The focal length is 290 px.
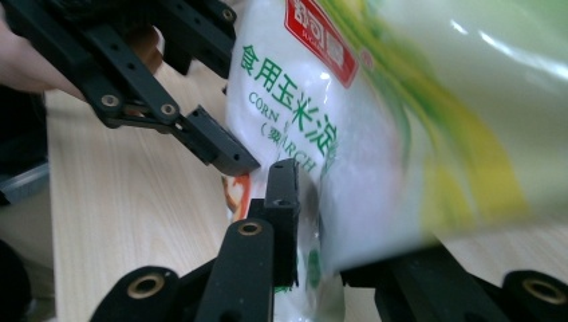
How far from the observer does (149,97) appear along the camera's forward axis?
124 millimetres

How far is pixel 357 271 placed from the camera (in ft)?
0.234

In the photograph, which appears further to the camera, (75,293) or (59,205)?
(59,205)

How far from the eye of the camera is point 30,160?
44.70 inches

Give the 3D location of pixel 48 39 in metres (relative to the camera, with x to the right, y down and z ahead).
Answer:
(-0.091, -0.047, 0.112)

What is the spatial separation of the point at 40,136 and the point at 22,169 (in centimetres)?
18.1

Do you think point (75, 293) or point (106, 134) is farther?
point (106, 134)

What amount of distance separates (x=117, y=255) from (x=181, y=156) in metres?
0.089

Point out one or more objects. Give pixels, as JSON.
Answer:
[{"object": "bag", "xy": [347, 134]}]

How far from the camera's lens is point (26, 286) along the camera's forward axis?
302 mm

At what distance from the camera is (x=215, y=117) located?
27.1 cm

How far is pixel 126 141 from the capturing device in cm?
27.0

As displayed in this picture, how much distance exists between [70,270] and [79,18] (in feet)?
0.565

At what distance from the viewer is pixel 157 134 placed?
268mm

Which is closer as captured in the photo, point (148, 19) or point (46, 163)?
point (148, 19)

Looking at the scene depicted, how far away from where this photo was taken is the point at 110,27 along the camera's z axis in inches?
5.00

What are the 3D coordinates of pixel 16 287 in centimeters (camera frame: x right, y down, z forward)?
(-26.9, 12.8, 29.3)
